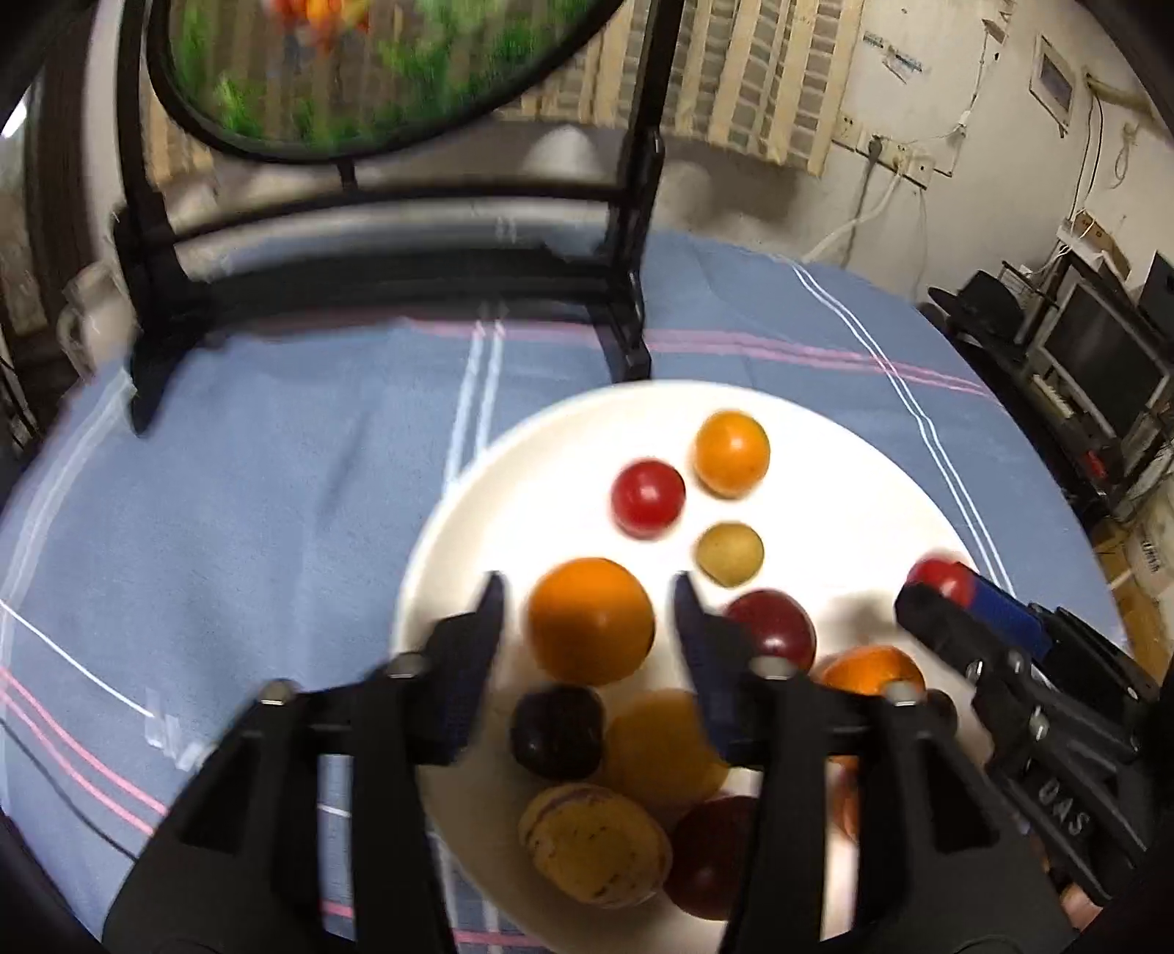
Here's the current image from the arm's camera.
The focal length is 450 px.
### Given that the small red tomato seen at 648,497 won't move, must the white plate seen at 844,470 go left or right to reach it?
Left.

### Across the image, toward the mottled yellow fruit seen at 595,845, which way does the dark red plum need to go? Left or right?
Left.

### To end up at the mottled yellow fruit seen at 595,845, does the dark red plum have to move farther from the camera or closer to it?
Closer.

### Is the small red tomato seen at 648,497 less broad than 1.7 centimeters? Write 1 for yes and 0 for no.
0

